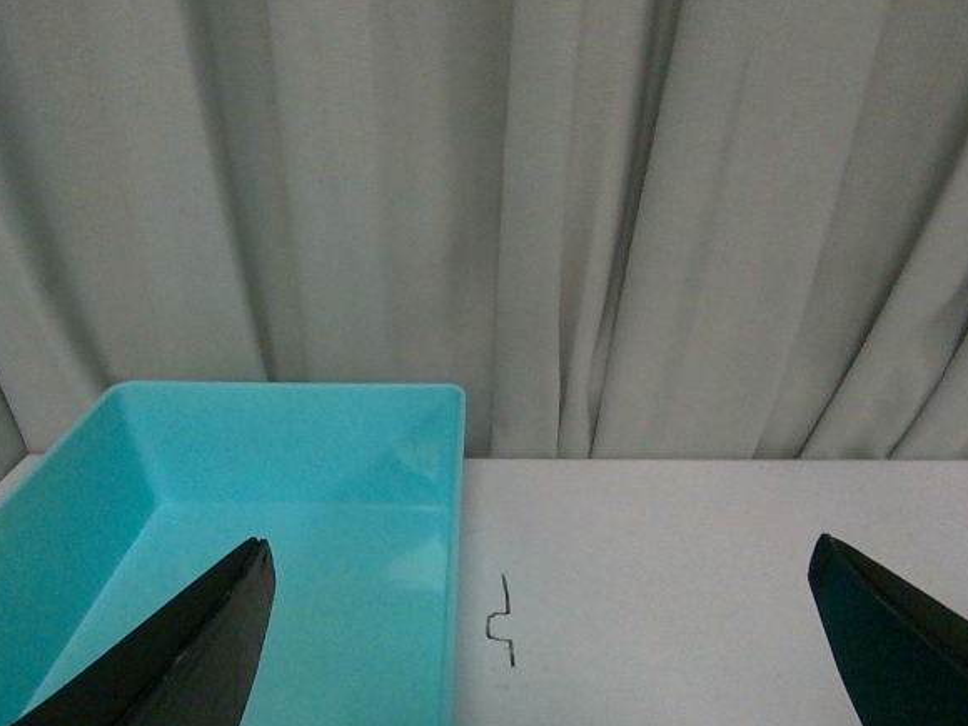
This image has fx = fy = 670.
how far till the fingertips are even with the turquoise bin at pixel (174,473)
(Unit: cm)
31.8 centimetres or so.
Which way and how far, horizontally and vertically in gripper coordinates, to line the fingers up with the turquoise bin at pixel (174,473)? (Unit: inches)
It's 8.9 inches left and 8.6 inches down in the gripper's frame.
